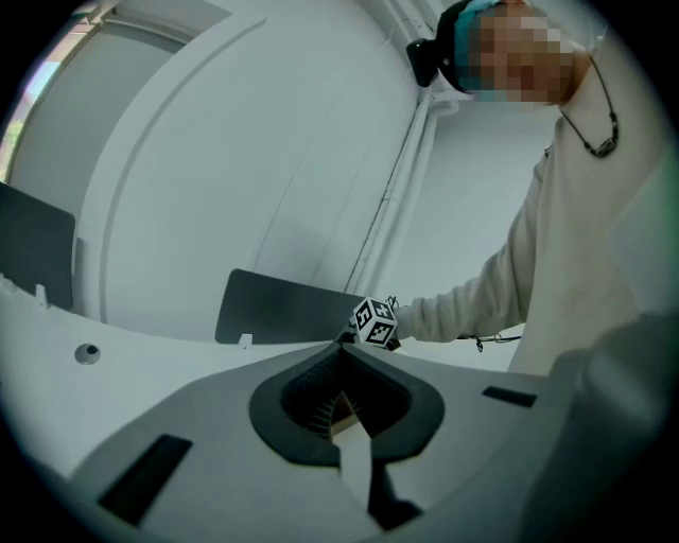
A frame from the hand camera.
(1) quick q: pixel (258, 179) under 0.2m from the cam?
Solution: no
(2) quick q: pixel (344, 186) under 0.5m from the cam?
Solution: no
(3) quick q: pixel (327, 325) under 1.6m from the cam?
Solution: yes
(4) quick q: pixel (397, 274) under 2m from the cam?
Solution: yes
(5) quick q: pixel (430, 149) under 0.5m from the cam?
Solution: no
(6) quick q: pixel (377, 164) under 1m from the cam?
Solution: yes
